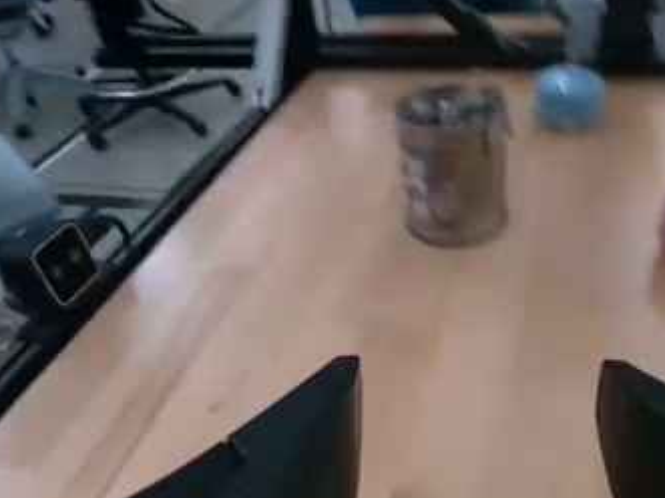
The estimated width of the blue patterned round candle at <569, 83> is 6cm.
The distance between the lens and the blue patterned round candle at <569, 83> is 57cm.
